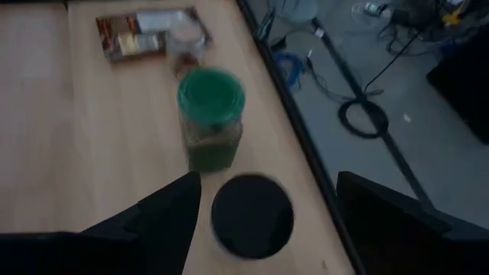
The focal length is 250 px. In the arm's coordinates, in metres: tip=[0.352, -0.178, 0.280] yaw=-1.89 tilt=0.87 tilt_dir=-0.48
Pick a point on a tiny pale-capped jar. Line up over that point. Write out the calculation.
Tiny pale-capped jar: at (187, 38)
Spot straight below the gripper: (243, 213)
Offset right in the image ~ -0.057 m
Offset up in the image ~ 0.174 m
Image right, in the arm's axes = (cos(yaw), sin(yaw)) = (cos(-1.89), sin(-1.89)) = (-0.314, -0.949)
Image up, in the arm's axes = (-sin(yaw), cos(yaw)) = (0.949, -0.314)
Move = offset right * image right + offset up * image up = -0.057 * (-0.314, -0.949) + 0.174 * (0.949, -0.314) = (0.183, -0.001) m
Goal = tip + move = (0.352, -0.178) + (0.183, -0.001) = (0.535, -0.179) m
Length of the move = sqrt(0.183**2 + (-0.001)**2) = 0.183 m
Lined up before moving (within 0.02 m)? 0.183 >= 0.02, so no
